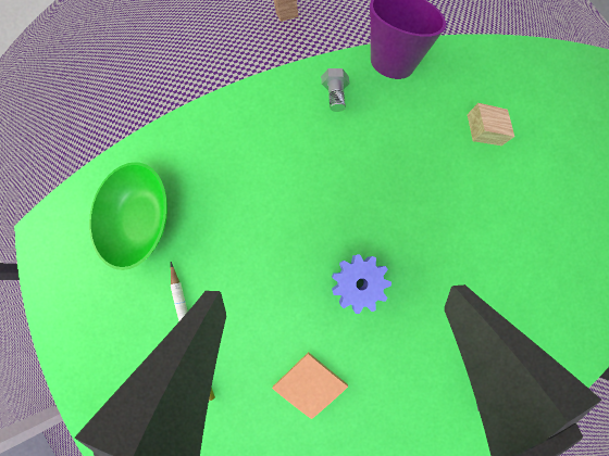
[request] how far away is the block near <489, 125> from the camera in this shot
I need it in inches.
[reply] 8.7 in
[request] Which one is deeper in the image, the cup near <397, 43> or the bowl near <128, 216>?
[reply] The bowl
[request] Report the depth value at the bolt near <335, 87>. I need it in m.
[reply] 0.242 m
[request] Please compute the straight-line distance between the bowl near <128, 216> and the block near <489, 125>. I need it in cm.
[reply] 39.3 cm
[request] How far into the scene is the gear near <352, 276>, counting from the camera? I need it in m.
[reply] 0.215 m
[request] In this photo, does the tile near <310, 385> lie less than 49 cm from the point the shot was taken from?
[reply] Yes
